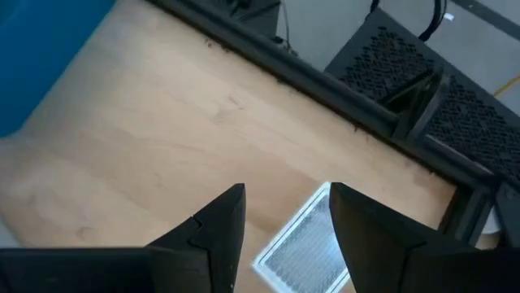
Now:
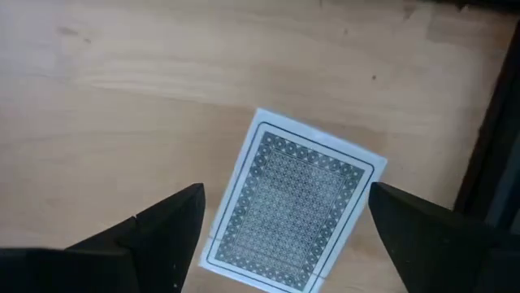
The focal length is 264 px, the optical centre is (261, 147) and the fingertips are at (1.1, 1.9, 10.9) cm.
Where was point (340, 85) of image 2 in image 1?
[366, 186]
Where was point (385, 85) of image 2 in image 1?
[388, 195]
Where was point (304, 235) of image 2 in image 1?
[325, 260]
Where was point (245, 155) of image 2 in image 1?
[306, 208]
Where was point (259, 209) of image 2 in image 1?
[304, 239]
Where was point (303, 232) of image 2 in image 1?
[325, 258]
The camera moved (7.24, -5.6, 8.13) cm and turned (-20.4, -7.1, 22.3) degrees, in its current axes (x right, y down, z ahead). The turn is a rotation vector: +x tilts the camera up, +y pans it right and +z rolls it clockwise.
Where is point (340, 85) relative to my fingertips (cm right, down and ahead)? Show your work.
Same point in image 1: (366, 186)
Lens distortion: small
Without the rotation = (366, 186) rotated by (20.4, 7.1, -22.3) degrees = (399, 38)
Disparity in x = 399 − 340 = 59 px
Pixels from centre = 399 − 261 = 138 px
Depth = (focal length × move right − pixels from centre × move ahead) ÷ disparity = (264 × 7.24 − 138 × 8.13) ÷ 59 = (1911.36 − 1121.94) ÷ 59 = 789.42 ÷ 59 = 13.4 cm
Right of the camera = (x − centre x) × depth ÷ focal length = (340 − 261) × 13.4 ÷ 264 = 4.0 cm
Down from the camera = (y − centre y) × depth ÷ focal length = (85 − 147) × 13.4 ÷ 264 = -3.1 cm
Offset = (right, down, depth) − fingertips = (4.0, -3.1, 13.4) − (1.1, 1.9, 10.9) = (2.9, -5.0, 2.5) cm
Is that point where the fingertips would close? no
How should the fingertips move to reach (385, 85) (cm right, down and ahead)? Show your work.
Same point in image 1: (388, 195)
Lens distortion: small
Without the rotation = (388, 195) rotated by (20.4, 7.1, -22.3) degrees = (427, 37)
Disparity in y = 37 − 85 = -48 px
Pixels from centre = 37 − 147 = -110 px
Depth = (focal length × move down − pixels from centre × move ahead) ÷ disparity = (264 × (-5.6) − (-110) × 8.13) ÷ (-48) = (-1478.4 − (-894.3)) ÷ (-48) = -584.1 ÷ (-48) = 12.2 cm
Right of the camera = (x − centre x) × depth ÷ focal length = (385 − 261) × 12.2 ÷ 264 = 5.7 cm
Down from the camera = (y − centre y) × depth ÷ focal length = (85 − 147) × 12.2 ÷ 264 = -2.9 cm
Offset = (right, down, depth) − fingertips = (5.7, -2.9, 12.2) − (1.1, 1.9, 10.9) = (4.6, -4.8, 1.3) cm
Is that point where the fingertips would close? no
